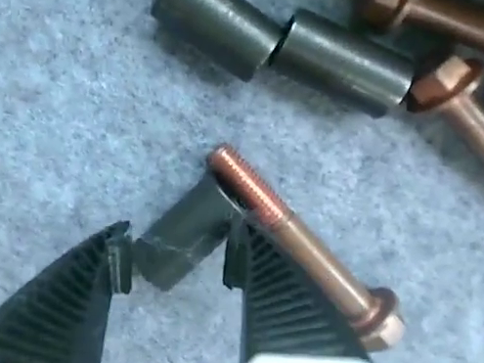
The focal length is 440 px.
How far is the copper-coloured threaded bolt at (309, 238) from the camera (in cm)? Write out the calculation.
Actual span ≈ 7.7 cm
Opposite edges: (227, 144), (397, 340)
Apparent span = √((397 - 227)² + (340 - 144)²) = 259 px
Distance from the camera = focal length · actual span / apparent span = 440 · 7.7 / 259 = 13.1 cm
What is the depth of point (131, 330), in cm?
15.3
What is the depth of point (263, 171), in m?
0.140
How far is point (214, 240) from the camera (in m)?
0.133
